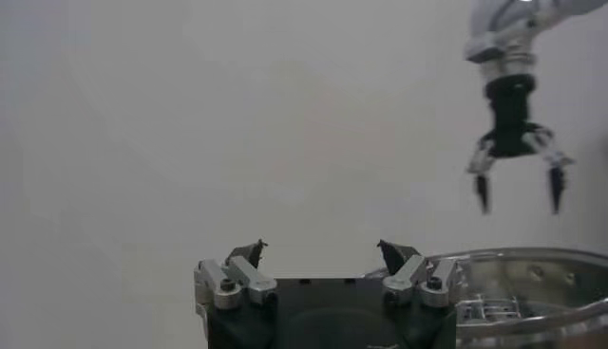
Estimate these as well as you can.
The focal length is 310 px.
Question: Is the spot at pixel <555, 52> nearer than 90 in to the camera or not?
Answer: yes

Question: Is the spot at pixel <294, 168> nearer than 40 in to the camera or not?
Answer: yes

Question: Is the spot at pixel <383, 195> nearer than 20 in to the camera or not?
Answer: no

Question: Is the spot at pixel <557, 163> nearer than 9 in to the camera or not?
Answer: no

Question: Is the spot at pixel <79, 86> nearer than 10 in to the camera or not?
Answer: no

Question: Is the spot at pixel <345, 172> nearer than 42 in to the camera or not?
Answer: yes

